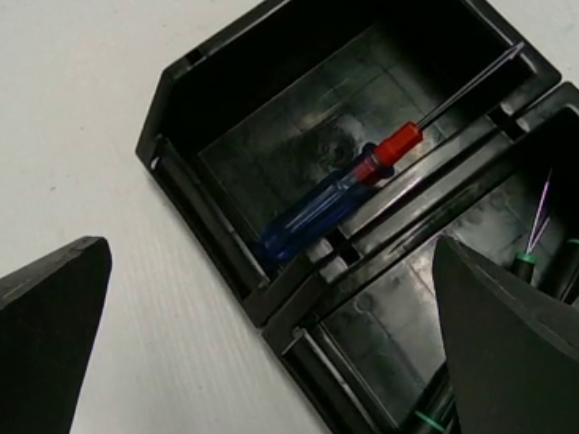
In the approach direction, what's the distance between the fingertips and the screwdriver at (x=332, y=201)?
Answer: Approximately 111mm
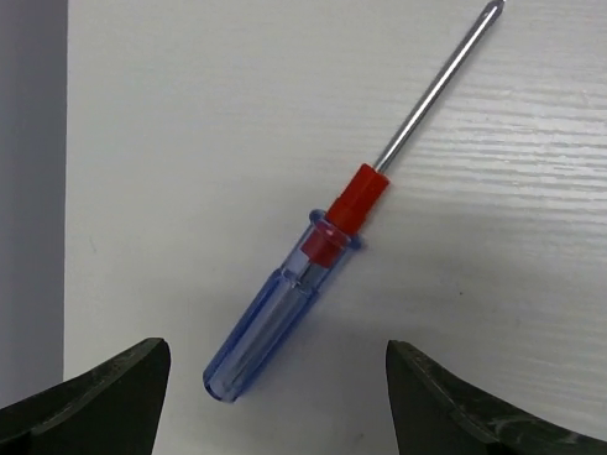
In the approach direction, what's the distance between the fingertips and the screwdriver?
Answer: Approximately 44mm
